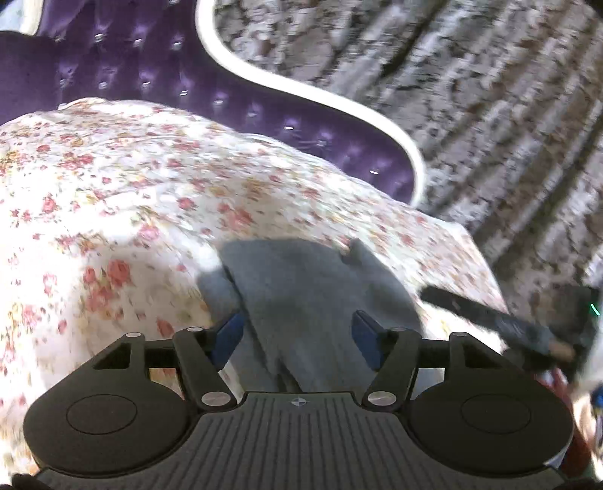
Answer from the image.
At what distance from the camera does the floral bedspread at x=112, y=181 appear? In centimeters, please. Around 28.1 centimetres
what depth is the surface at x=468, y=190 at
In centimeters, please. Around 83.3 centimetres
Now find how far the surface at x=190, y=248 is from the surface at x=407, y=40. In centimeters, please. Around 70.2 centimetres
